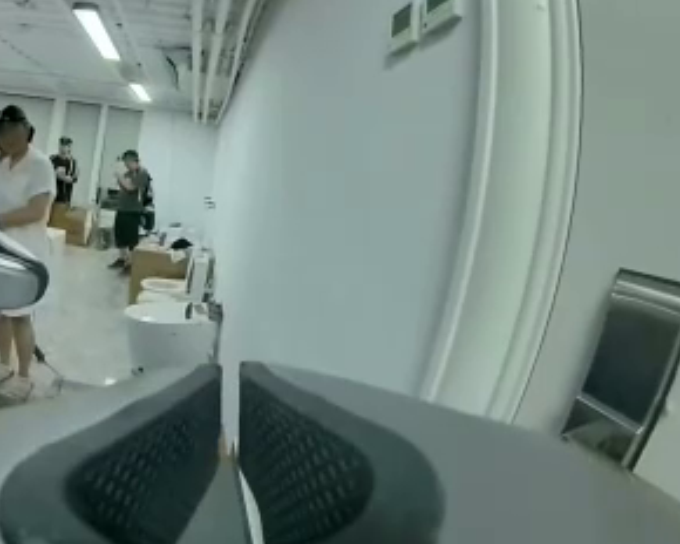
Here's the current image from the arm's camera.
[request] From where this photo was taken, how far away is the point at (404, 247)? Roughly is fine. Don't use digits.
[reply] Twenty-two inches.
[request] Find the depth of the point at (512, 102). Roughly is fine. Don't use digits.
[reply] Fourteen inches.
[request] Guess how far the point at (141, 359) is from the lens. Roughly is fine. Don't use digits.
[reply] Eighty-three inches.
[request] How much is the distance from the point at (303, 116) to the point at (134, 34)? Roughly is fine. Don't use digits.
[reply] One hundred two inches.
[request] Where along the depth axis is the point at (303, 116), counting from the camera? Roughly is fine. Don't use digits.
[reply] Forty-three inches.
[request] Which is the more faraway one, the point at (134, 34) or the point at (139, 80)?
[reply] The point at (139, 80).
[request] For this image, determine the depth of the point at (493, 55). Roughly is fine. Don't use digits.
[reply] Fourteen inches.
